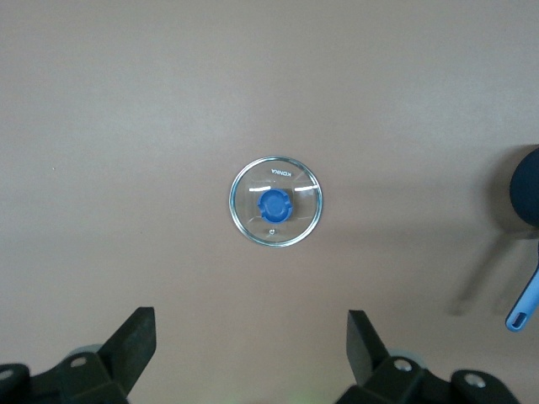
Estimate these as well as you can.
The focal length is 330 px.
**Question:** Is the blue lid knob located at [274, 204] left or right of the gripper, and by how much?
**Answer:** 13 millimetres right.

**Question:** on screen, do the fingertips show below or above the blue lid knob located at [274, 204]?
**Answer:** Below.

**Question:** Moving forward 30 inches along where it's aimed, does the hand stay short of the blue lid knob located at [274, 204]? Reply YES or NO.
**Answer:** NO.

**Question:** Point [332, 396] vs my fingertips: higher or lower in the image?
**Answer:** Lower.

